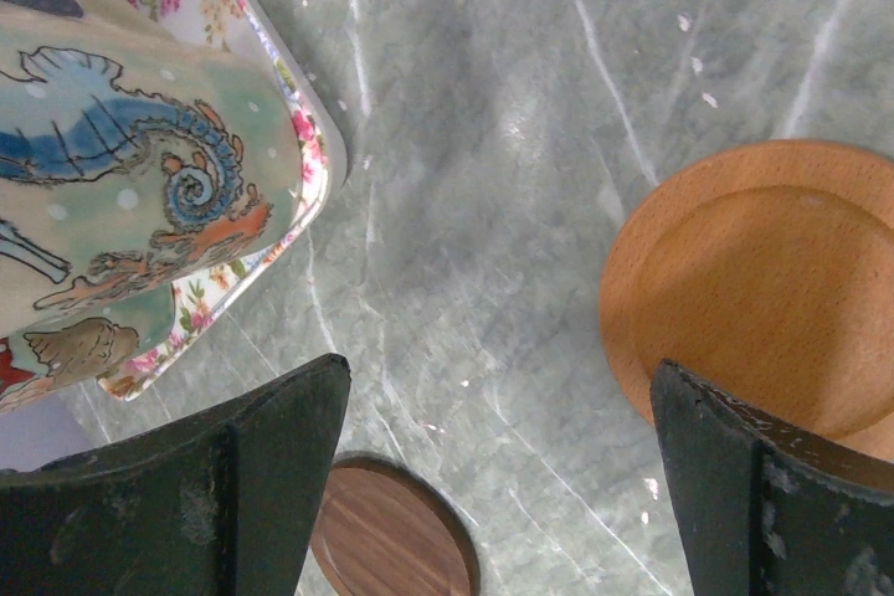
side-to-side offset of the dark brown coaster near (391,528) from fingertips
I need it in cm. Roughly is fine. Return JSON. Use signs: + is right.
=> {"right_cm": -5}
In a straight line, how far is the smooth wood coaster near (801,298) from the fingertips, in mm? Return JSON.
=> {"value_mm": 81}
